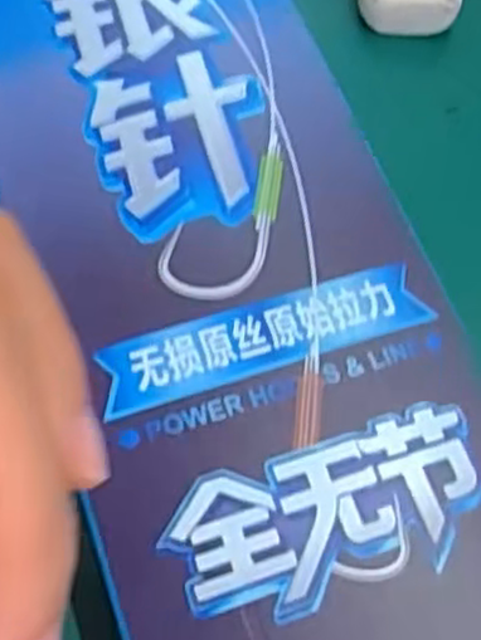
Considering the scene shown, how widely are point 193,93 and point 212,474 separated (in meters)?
0.097

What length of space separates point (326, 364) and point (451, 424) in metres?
0.028

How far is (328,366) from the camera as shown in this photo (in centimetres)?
18.2

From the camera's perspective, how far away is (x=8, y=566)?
0.319ft

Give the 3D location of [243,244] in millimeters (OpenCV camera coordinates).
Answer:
(1, -17, 197)

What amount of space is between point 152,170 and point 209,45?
42 mm

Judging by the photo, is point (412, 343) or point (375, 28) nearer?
point (412, 343)

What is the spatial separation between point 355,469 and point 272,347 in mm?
32

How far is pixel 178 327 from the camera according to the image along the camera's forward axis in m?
0.186

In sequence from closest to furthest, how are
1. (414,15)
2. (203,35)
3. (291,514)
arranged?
(291,514), (203,35), (414,15)

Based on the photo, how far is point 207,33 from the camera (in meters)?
0.228

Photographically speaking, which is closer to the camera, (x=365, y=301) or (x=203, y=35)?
(x=365, y=301)

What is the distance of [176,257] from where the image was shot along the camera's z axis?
19.3cm

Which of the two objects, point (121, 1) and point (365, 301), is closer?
point (365, 301)

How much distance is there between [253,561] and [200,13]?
142 millimetres

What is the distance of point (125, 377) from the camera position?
18.1 centimetres

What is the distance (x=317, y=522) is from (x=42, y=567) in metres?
0.078

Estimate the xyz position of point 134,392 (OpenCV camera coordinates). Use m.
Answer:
(-0.021, 0.015, 0.179)

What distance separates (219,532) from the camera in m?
0.165

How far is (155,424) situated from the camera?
175 millimetres

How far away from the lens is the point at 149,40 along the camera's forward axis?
0.226 meters

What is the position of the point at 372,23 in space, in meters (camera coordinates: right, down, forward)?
(0.039, -0.087, 0.262)

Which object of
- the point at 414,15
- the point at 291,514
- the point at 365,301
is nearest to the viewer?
the point at 291,514
